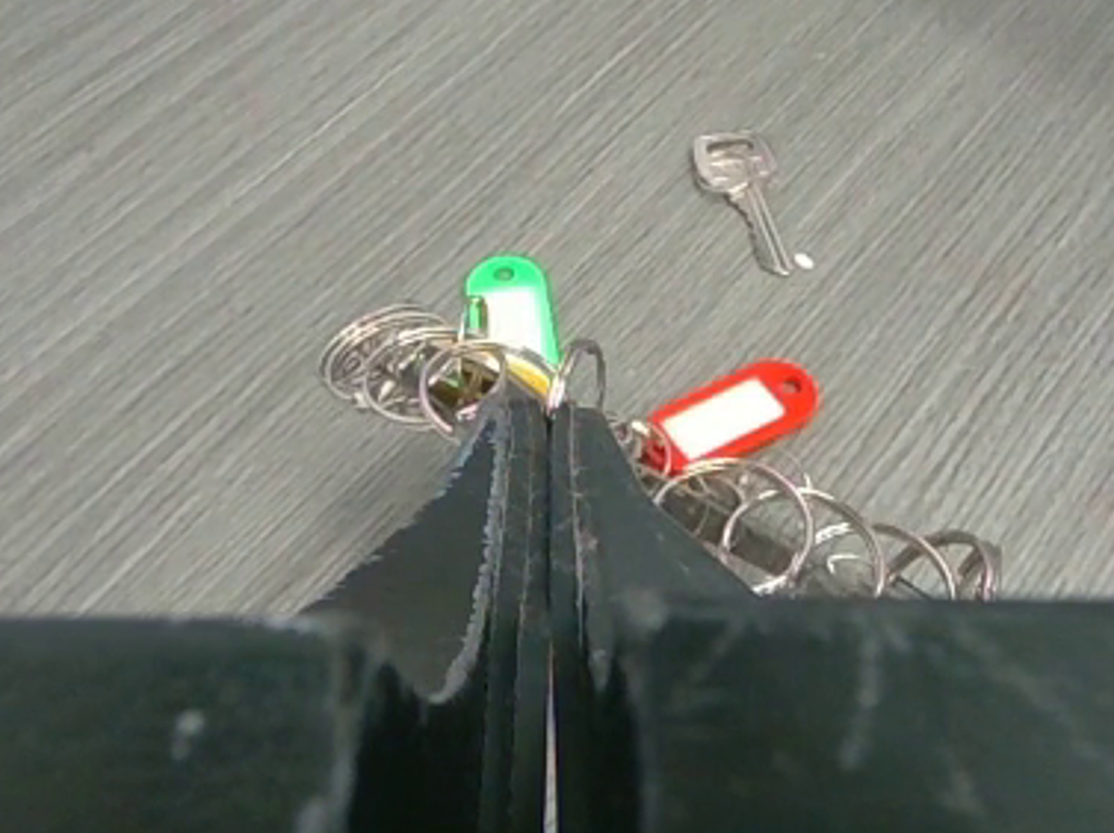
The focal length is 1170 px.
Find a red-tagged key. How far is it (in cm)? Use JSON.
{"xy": [734, 415], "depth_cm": 28.6}
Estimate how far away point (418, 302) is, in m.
0.320
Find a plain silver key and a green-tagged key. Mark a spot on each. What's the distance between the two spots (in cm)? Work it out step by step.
Plain silver key: at (743, 199), depth ≈ 33.7 cm
Green-tagged key: at (506, 290), depth ≈ 30.8 cm
Difference in the image plane ≈ 7.2 cm
Depth difference = 33.7 - 30.8 = 2.9 cm
Distance = √(difference in the image plane² + depth difference²) = √(7.2² + 2.9²) = 7.8 cm
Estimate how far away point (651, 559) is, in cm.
9.2
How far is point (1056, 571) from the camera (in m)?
0.274
